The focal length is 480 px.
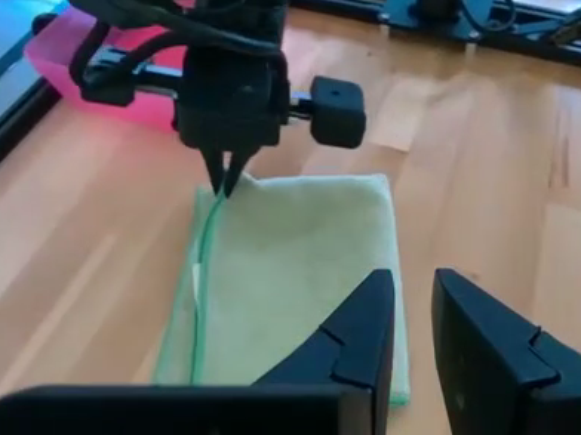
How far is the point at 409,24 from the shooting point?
55.5 centimetres

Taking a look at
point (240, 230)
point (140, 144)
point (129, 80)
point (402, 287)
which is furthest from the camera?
point (140, 144)

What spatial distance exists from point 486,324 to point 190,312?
1.169ft

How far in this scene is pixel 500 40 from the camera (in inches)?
21.11

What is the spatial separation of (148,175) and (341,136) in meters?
0.23

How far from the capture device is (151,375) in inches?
15.11

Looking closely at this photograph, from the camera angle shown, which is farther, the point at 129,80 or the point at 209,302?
the point at 209,302

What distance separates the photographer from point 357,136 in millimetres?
338

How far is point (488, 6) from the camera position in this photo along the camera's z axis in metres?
0.55

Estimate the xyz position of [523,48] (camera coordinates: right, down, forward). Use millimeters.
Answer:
(276, -202, 530)

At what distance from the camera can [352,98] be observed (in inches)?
13.47

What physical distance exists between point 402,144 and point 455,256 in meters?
0.14

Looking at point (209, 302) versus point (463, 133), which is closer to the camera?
point (209, 302)

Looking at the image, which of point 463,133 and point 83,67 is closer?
point 83,67

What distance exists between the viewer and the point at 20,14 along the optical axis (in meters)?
2.22

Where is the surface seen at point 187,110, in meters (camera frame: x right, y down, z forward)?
(-0.057, -0.061, 0.286)

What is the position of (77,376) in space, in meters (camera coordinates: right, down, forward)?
(-0.158, 0.121, 0.392)

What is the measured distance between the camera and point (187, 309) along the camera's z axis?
1.342 ft

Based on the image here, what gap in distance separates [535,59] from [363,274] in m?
0.35

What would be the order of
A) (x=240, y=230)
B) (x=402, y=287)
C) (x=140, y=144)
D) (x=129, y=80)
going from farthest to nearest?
1. (x=140, y=144)
2. (x=240, y=230)
3. (x=402, y=287)
4. (x=129, y=80)

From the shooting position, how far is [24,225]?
47.7cm

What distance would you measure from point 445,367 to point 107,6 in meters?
0.24

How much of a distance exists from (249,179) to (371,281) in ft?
1.26
